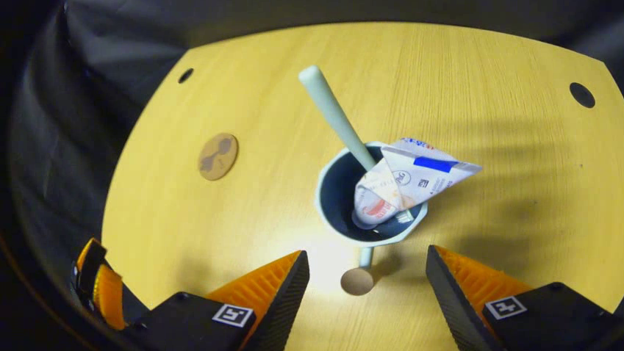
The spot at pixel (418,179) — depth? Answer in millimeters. Estimated at 102 millimeters.
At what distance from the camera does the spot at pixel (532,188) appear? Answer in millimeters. 178 millimeters or so.
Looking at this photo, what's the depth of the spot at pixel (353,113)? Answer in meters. 0.303 meters, roughly.
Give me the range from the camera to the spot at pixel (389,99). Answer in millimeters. 289 millimeters.
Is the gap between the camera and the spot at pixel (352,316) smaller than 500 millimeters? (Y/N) Y
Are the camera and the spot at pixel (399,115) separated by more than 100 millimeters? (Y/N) Y
